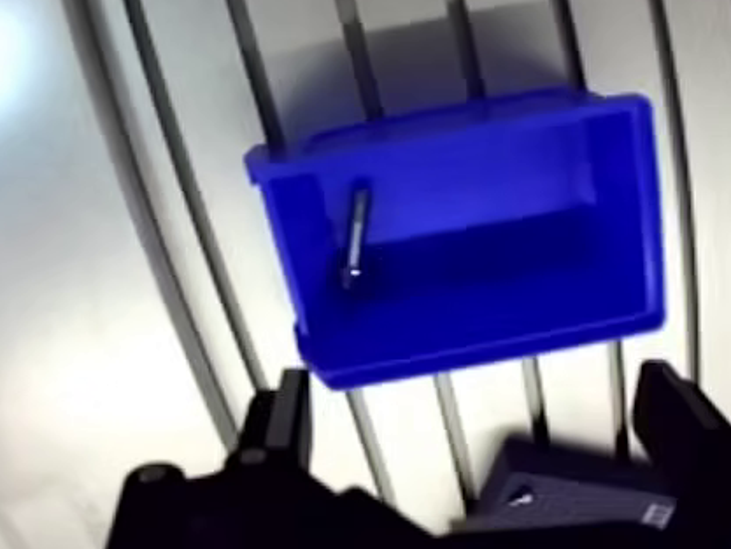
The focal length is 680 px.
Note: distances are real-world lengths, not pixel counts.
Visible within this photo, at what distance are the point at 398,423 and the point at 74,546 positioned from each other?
9.85 inches

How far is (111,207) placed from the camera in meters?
0.325

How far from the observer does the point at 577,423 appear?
37.9cm

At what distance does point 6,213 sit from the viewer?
327mm

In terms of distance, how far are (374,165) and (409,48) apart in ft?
0.196

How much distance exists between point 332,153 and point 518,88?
11.2cm

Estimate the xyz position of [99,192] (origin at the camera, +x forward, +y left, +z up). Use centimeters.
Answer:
(32.2, 13.5, 4.3)

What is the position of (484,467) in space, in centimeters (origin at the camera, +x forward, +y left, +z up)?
(39.2, -7.2, -11.6)

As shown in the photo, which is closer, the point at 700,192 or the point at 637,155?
the point at 637,155

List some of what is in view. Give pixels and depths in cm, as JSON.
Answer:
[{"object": "dark bolt", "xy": [354, 232], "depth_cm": 32.7}, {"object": "blue bin", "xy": [495, 248], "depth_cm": 33.6}]

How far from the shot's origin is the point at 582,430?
381mm

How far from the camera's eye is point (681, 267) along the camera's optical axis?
34.1 cm

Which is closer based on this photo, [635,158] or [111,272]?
[635,158]

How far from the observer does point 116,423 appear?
1.228 ft

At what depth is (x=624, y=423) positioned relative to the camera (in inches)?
15.07

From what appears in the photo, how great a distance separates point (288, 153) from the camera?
275 mm

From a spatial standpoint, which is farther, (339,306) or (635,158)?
(339,306)

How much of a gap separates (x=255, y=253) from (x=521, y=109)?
0.508 feet
